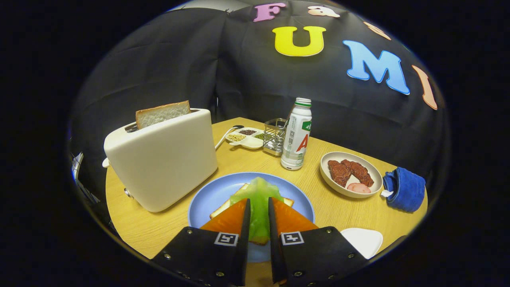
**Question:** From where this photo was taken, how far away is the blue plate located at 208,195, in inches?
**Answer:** The depth is 9 in.

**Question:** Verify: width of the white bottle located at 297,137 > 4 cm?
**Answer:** Yes.

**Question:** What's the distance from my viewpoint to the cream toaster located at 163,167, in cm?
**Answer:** The cream toaster located at 163,167 sits about 17 cm away.

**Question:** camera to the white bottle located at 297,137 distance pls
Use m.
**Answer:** That's 0.29 m.

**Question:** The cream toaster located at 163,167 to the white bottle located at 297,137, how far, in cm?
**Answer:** I get 28 cm.

